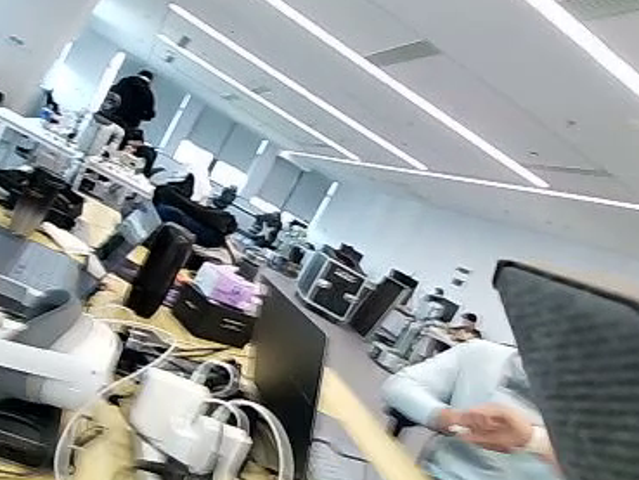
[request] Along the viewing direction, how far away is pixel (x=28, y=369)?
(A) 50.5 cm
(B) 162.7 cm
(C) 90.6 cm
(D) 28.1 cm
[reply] (A)
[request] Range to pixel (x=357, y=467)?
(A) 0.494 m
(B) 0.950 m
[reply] (B)
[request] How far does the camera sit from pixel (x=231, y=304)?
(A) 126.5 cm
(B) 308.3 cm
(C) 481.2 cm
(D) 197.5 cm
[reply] (A)
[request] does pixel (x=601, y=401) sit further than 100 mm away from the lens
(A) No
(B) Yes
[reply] (A)
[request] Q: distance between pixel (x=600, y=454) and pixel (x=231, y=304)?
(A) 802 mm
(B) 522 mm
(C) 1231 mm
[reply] (C)
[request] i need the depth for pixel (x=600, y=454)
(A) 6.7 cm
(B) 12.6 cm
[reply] (A)
